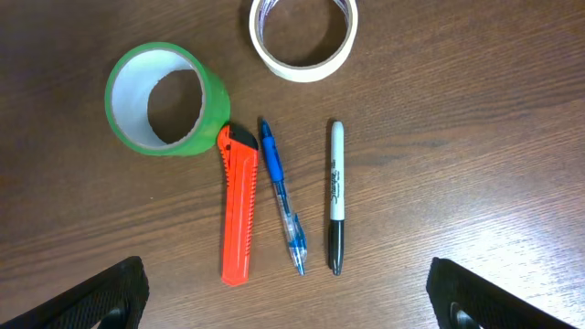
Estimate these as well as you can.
[INFO] 3D distance between the spot at (174, 96) and the spot at (394, 54): 0.209 m.
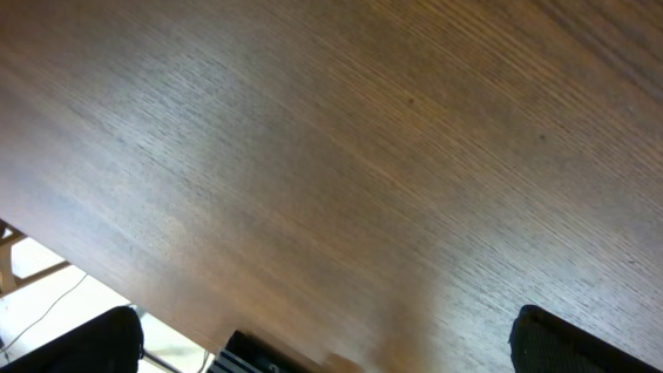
[INFO] 3D distance between the spot at (403, 340) and the spot at (528, 313): 0.216 m.
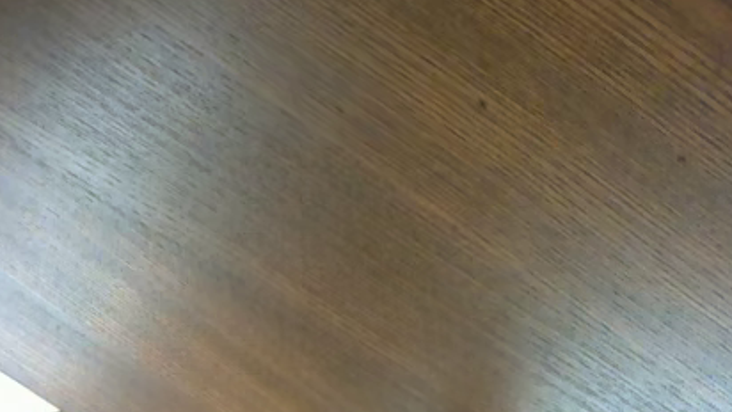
[INFO] 3D distance between the spot at (658, 402) and the spot at (38, 265): 0.307 m.
